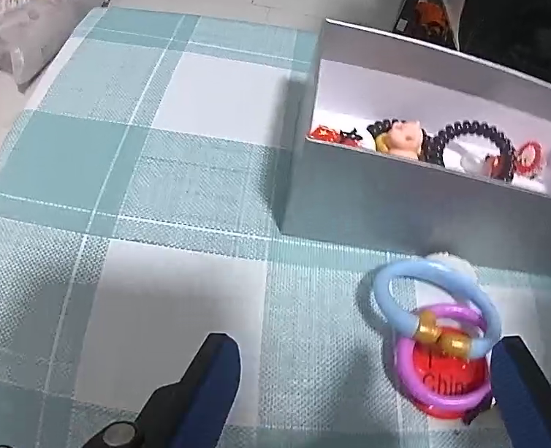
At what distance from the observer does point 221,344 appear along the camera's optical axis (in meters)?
0.111

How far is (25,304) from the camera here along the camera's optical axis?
17.5 centimetres

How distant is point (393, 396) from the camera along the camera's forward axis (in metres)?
0.175

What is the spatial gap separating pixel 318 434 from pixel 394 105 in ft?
0.619

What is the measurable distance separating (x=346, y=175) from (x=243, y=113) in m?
0.105

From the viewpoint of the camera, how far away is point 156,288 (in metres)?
0.191

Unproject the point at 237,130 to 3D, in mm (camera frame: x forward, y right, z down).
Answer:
(251, -23, -52)

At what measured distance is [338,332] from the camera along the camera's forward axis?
0.625 feet

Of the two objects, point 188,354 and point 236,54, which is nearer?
point 188,354

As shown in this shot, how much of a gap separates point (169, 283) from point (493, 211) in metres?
0.146

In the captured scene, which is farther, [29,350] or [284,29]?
[284,29]

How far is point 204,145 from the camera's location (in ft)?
0.791

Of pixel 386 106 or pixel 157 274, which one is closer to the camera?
pixel 157 274

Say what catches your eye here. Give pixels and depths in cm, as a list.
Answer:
- shallow grey cardboard box (457, 203): 18.2 cm
- teal checked desk (158, 203): 21.5 cm
- red disc (439, 348): 16.7 cm

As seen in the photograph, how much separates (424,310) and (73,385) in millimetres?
150

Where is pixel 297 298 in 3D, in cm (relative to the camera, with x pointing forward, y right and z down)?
(19.8, 0.9, 3.3)

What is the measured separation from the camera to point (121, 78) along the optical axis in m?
0.262

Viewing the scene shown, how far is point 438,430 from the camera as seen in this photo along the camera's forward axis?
16.8 centimetres
